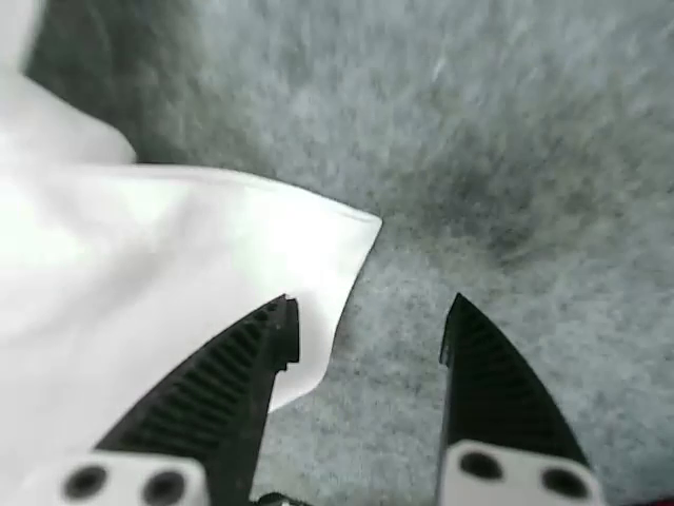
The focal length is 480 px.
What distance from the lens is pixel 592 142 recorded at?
0.382ft

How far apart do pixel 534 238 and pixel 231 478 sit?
9.8cm

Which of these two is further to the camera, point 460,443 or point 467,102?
point 467,102

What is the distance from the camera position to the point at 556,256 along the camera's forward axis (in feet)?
0.447

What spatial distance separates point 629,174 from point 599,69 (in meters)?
0.030

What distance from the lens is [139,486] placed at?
7.3 centimetres

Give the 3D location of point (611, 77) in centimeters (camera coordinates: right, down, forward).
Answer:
(6.3, -3.8, 10.8)

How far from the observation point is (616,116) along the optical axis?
0.370 feet

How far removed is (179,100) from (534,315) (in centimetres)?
11.9

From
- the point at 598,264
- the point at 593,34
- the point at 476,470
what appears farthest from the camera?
the point at 598,264

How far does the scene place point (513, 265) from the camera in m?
0.138

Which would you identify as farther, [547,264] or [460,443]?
[547,264]

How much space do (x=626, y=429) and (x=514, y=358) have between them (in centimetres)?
11.7

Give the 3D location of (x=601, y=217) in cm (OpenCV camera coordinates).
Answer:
(7.2, -0.8, 12.8)

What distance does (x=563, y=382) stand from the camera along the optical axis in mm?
167

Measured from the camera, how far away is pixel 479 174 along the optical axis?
12.2cm

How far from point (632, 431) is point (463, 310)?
117 mm

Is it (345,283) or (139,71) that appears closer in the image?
(139,71)

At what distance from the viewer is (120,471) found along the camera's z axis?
0.075 meters

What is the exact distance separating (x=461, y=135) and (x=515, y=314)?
6.4 cm

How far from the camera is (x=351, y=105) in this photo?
113 millimetres

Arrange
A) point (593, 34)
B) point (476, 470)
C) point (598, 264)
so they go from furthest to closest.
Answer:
point (598, 264), point (593, 34), point (476, 470)

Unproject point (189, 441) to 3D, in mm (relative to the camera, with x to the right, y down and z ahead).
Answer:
(-25, 34, 84)
